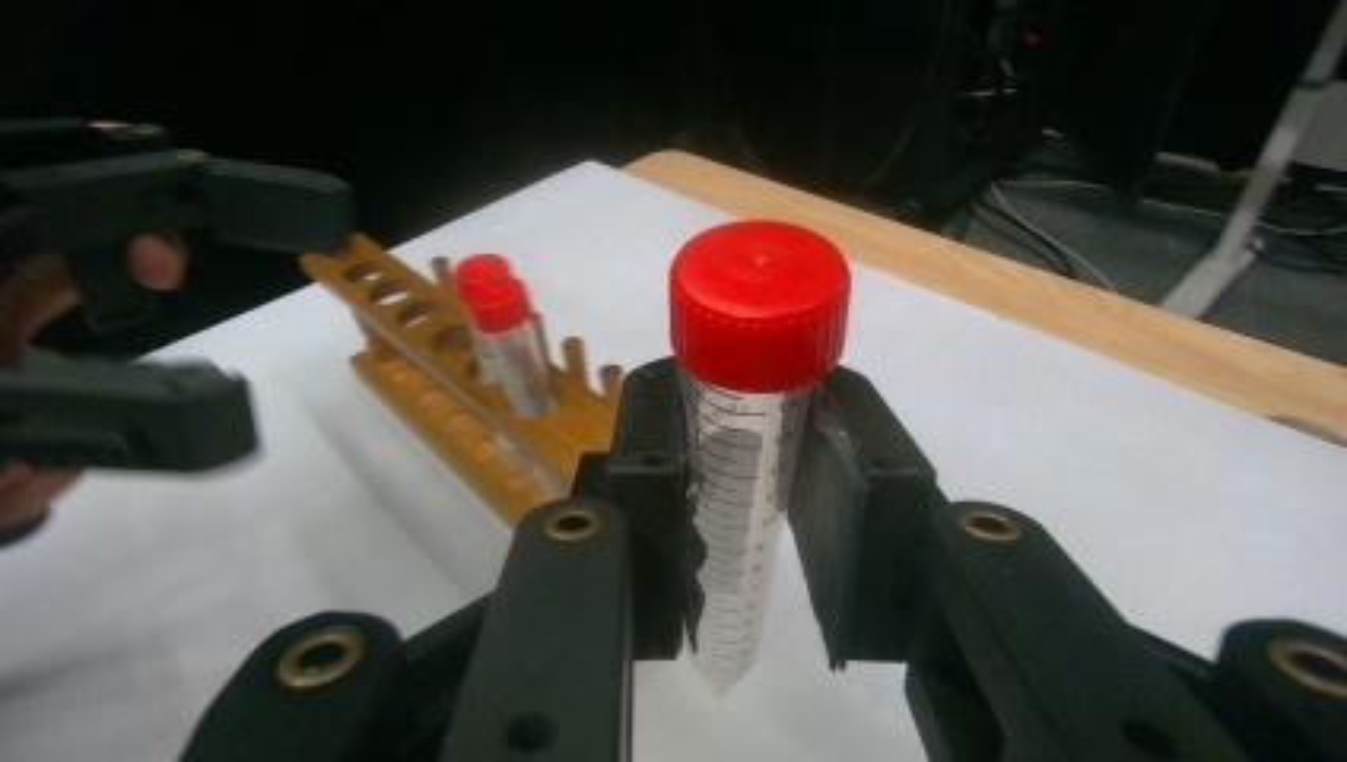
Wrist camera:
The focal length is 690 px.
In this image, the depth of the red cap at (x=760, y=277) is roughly 7 centimeters.
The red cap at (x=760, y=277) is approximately 2 centimeters in width.
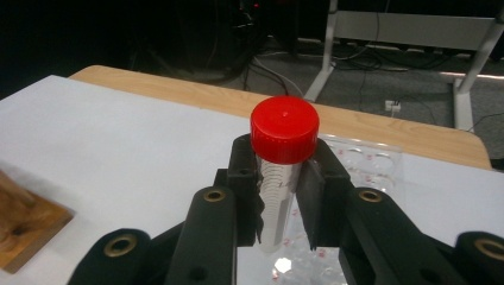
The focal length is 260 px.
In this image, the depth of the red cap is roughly 7 centimeters.
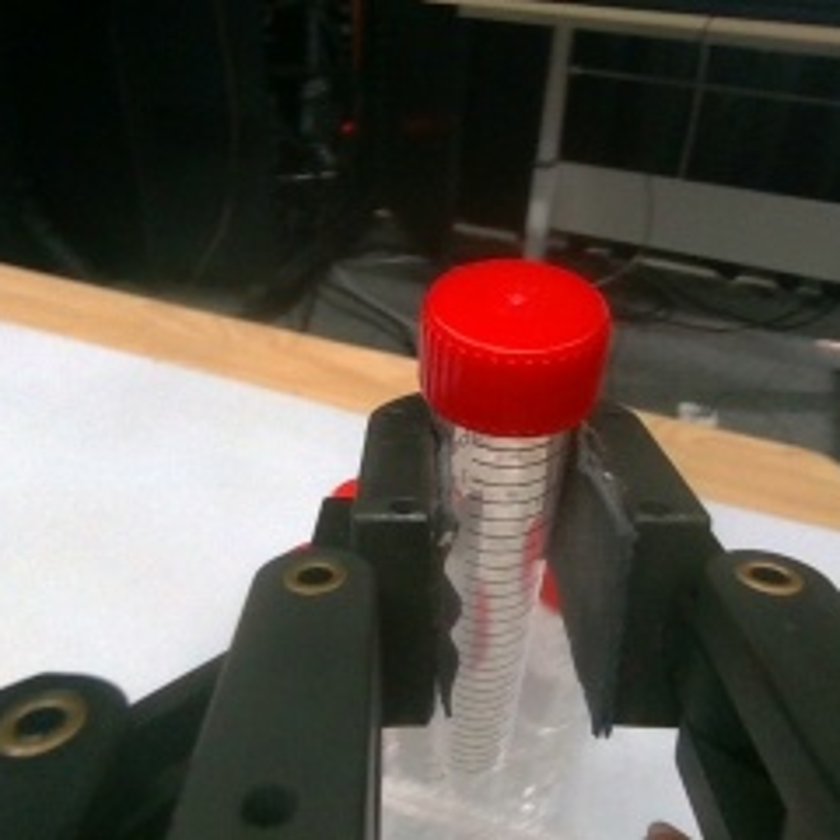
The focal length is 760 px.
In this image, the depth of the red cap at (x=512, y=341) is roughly 7 centimeters.
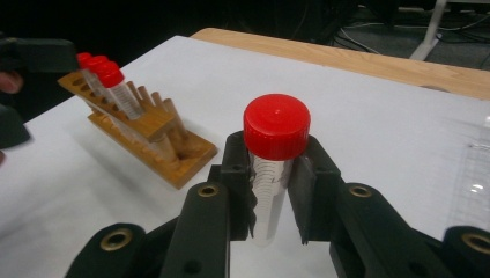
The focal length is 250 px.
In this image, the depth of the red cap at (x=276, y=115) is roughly 7 centimeters.
